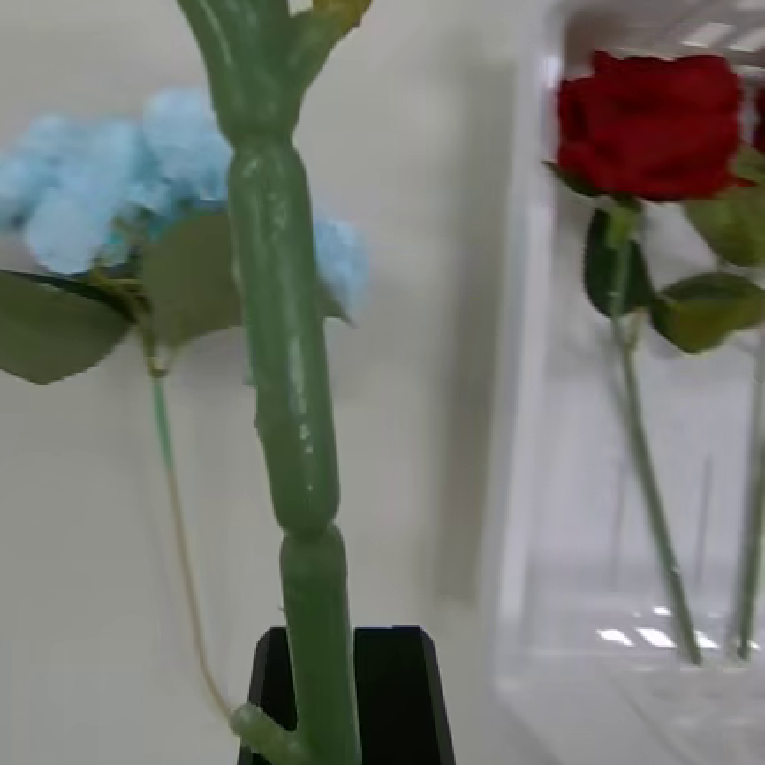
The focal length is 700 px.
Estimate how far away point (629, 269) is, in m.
0.335
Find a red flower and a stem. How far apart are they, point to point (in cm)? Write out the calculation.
Red flower: pixel (654, 129), depth: about 28.2 cm
Stem: pixel (672, 576), depth: about 36.0 cm
Offset in the image plane: about 21.9 cm
Depth offset = 36.0 - 28.2 = 7.8 cm
Distance = sqrt(offset in the image plane^2 + depth offset^2) = sqrt(21.9^2 + 7.8^2) = 23.2 cm
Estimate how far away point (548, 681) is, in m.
0.338
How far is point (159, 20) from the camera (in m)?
0.340
